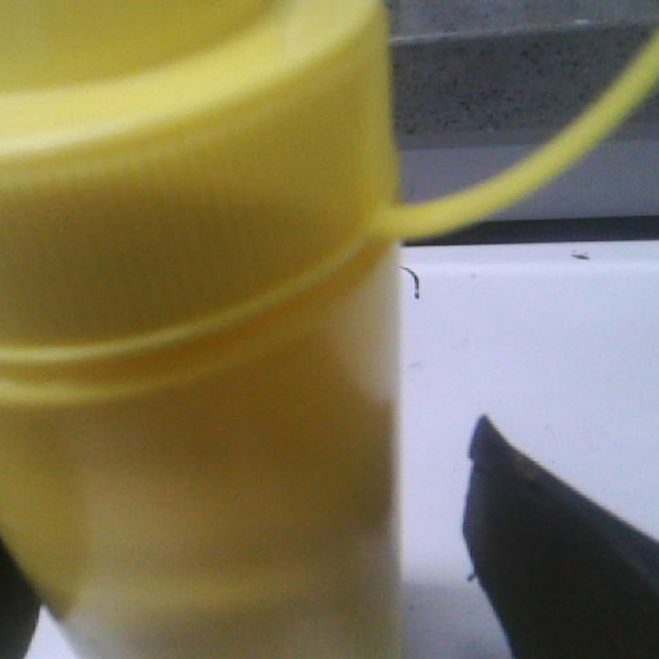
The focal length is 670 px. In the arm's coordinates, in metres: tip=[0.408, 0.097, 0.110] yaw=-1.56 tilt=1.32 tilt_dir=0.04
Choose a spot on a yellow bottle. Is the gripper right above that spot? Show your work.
Yellow bottle: pixel (120, 218)
Spot straight below the gripper: (253, 499)
Gap right in the picture ≈ -0.009 m
Gap up in the picture ≈ 0.003 m
Picture right, in the arm's axes = (cos(yaw), sin(yaw)) = (cos(-1.56), sin(-1.56)) = (0.011, -1.000)
Picture up, in the arm's axes = (-sin(yaw), cos(yaw)) = (1.000, 0.011)
Move = gap right × picture right + gap up × picture up = -0.009 × (0.011, -1.000) + 0.003 × (1.000, 0.011) = (0.003, 0.009) m
New position = tip + move = (0.408, 0.097) + (0.003, 0.009) = (0.411, 0.106) m
Length of the move = √(0.003² + 0.009²) = 0.009 m
Lined up (within 0.02 m)? 0.009 < 0.02, so yes
